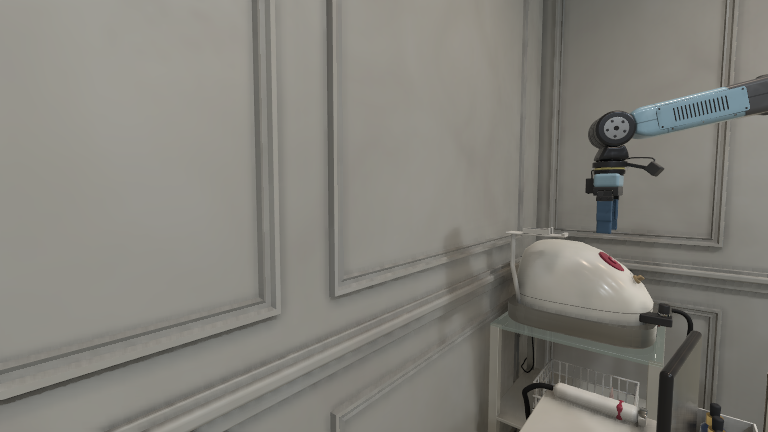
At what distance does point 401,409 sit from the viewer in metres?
0.93

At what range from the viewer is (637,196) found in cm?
151.8

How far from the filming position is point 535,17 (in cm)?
163.4

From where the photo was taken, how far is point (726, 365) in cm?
137.1

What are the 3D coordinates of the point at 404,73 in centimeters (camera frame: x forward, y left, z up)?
(88.0, -5.0, 35.1)

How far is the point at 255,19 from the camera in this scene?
56.2 cm

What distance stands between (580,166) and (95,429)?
181.2cm

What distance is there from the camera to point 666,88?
1.44 meters

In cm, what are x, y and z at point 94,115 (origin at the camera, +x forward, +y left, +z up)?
(41.7, 33.8, 11.7)

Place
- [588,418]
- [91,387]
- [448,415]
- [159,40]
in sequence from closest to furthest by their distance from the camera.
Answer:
[91,387] → [159,40] → [588,418] → [448,415]

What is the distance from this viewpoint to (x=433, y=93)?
0.99 meters

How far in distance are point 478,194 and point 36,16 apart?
1.12 m

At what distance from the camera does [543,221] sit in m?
1.76

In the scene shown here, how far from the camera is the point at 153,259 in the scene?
1.546 feet

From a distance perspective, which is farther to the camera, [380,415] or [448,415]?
[448,415]

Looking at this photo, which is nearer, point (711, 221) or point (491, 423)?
point (491, 423)

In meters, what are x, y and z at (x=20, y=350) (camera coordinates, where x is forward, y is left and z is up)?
(0.378, 0.384, -0.142)

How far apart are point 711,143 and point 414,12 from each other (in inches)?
50.47

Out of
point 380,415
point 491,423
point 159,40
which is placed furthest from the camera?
point 491,423

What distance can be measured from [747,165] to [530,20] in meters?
1.00

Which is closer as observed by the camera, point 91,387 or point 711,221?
point 91,387

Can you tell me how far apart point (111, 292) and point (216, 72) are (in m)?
0.33

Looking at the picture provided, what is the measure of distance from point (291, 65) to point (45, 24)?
0.32 metres
